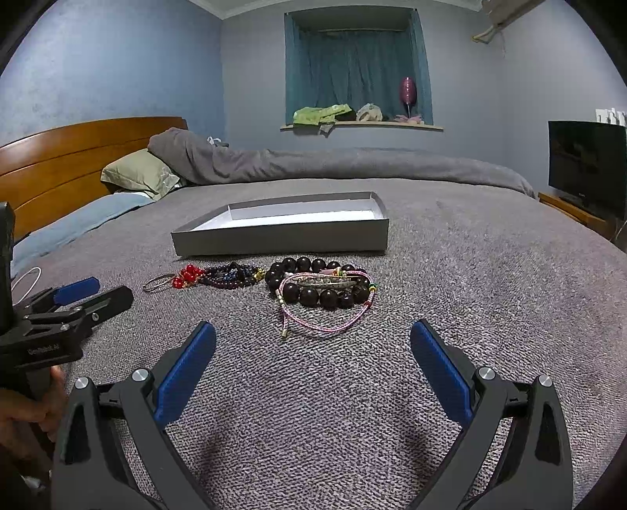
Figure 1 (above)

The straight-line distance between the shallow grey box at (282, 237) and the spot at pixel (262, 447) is 21.7 cm.
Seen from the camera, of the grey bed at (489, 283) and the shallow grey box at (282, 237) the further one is the shallow grey box.
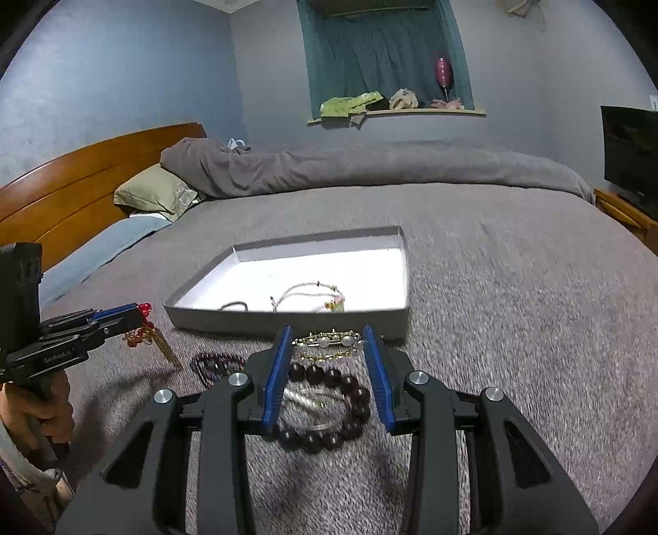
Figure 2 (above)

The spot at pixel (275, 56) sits 174.3 cm from the camera.
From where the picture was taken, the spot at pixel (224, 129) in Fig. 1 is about 225.2 cm away.
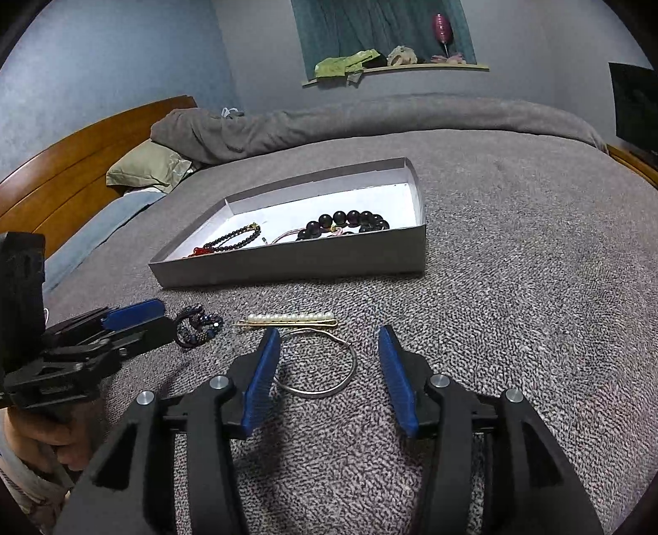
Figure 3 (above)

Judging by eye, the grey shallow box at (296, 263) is 19.3 cm from the camera.
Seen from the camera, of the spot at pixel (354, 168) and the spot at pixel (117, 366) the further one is the spot at pixel (354, 168).
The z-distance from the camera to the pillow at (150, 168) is 90.1 cm.
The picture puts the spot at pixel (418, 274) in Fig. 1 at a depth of 21.5 cm.
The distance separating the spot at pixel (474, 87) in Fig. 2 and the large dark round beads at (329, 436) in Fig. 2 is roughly 247.2 cm.
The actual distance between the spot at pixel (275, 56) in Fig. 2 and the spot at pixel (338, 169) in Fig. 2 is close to 199.2 cm.
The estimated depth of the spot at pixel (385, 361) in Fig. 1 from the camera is 13.9 cm.
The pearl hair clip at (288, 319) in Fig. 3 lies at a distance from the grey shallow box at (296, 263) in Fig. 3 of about 4.7 cm.
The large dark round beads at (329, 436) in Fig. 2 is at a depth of 13.6 cm.
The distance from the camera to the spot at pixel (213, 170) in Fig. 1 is 105.1 cm.
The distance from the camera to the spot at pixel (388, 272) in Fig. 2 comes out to 31.2 cm.
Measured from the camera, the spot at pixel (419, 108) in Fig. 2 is 191.3 cm away.
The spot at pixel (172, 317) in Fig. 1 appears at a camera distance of 19.1 cm.
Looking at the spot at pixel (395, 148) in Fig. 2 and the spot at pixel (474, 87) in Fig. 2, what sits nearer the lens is the spot at pixel (395, 148) in Fig. 2.
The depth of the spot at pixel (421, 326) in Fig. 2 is 22.5 cm.
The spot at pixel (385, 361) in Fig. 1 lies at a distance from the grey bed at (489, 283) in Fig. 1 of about 13.6 cm.
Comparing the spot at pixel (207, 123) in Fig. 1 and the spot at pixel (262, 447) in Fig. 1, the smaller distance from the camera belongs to the spot at pixel (262, 447) in Fig. 1.
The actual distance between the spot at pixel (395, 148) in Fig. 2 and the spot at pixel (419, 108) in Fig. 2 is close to 167.6 cm.
